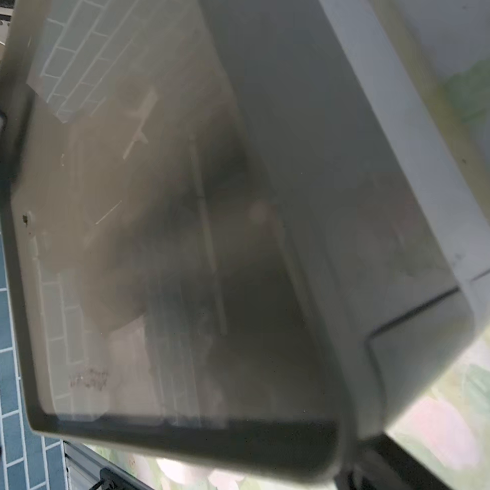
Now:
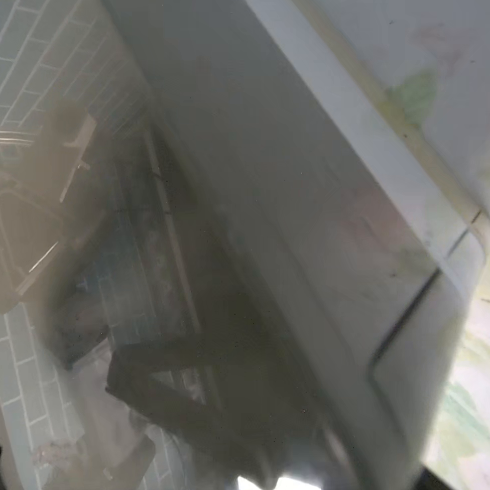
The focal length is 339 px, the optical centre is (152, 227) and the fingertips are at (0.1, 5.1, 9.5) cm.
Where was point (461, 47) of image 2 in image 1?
out of view
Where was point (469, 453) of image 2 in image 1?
out of view
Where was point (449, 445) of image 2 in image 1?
out of view
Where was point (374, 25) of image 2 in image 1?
[446, 10]
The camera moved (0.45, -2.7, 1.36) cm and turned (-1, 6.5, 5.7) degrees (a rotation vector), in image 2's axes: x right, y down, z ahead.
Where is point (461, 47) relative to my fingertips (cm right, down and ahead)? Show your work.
In image 1: out of view, so can't triangulate
Depth by eye ≈ 18.2 cm
Right of the camera ≈ 16.6 cm
Down from the camera ≈ -9.1 cm
From the fingertips = (right, down, depth) − fingertips = (16.6, -9.1, 18.2) − (0.1, 5.1, 9.5) = (16.5, -14.2, 8.7) cm
Between the fingers? no
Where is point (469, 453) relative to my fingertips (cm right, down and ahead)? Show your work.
In image 1: out of view, so can't triangulate
Depth by eye ≈ 20.2 cm
Right of the camera ≈ 18.9 cm
Down from the camera ≈ 12.6 cm
From the fingertips = (right, down, depth) − fingertips = (18.9, 12.6, 20.2) − (0.1, 5.1, 9.5) = (18.8, 7.5, 10.7) cm
Between the fingers? no
